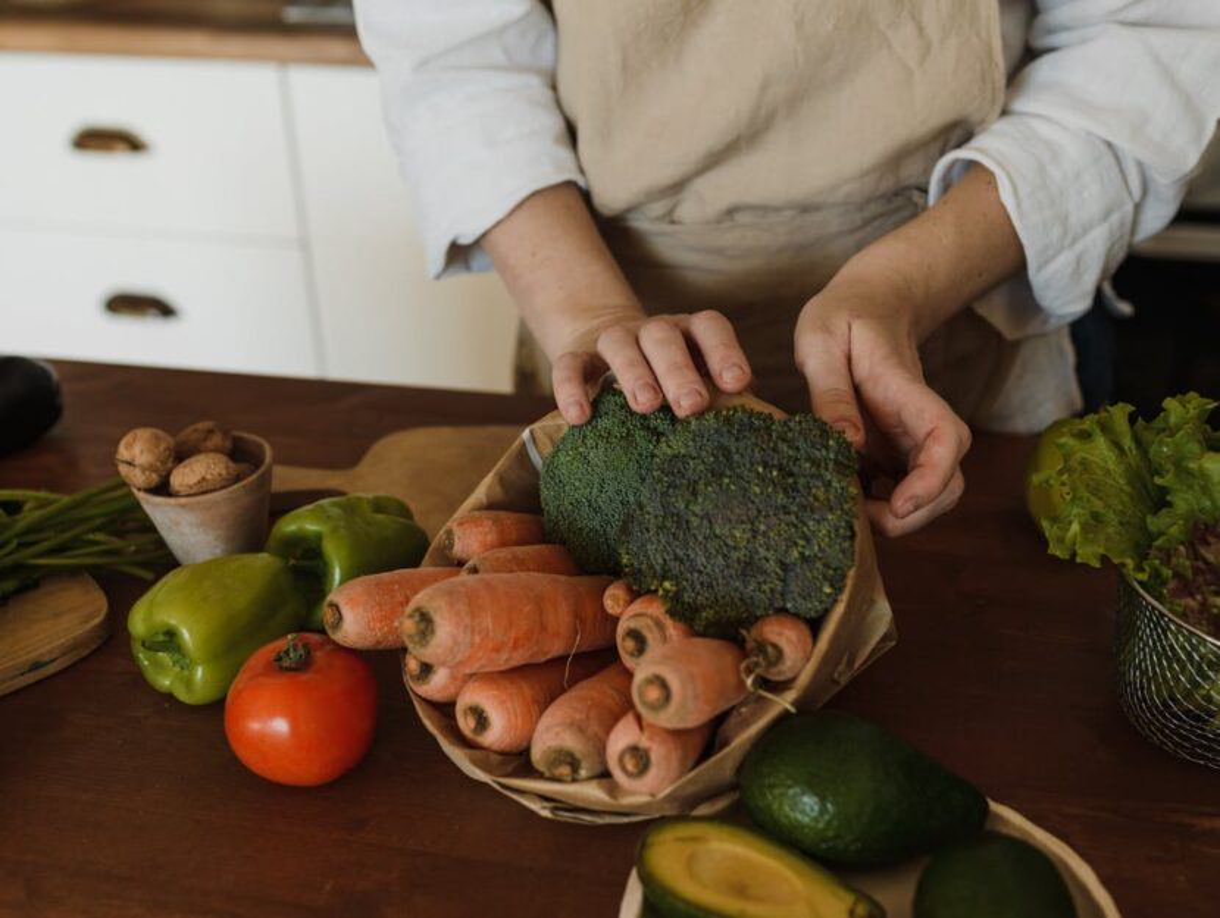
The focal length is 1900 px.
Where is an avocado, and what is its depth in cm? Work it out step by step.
Location: (856, 790)
Edge pixels: (741, 767), (985, 820)
Size in the image = sqrt((985 - 741)^2 + (820 - 767)^2) = 250 px
Actual size ≈ 11.2 cm
Depth = focal length * actual size / size in the image = 1900 * 11.2 / 250 = 85.1 cm
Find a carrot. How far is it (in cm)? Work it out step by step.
Location: (506, 620)
Edge pixels: (402, 629), (609, 616)
Size in the image = sqrt((609 - 402)^2 + (629 - 616)^2) = 207 px
Actual size ≈ 10.2 cm
Depth = focal length * actual size / size in the image = 1900 * 10.2 / 207 = 93.6 cm
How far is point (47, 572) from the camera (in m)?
1.097
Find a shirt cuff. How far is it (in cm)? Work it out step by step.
Location: (1051, 218)
Edge pixels: (1034, 118), (1066, 320)
Size in the image = sqrt((1066 - 1034)^2 + (320 - 118)^2) = 205 px
Actual size ≈ 12.9 cm
Depth = focal length * actual size / size in the image = 1900 * 12.9 / 205 = 119.6 cm
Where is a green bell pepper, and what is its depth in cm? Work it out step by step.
Location: (212, 623)
Edge pixels: (140, 667), (291, 573)
Size in the image = sqrt((291 - 140)^2 + (667 - 573)^2) = 178 px
Actual size ≈ 9.6 cm
Depth = focal length * actual size / size in the image = 1900 * 9.6 / 178 = 102.5 cm
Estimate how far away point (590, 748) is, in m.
0.892
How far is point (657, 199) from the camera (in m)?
1.262
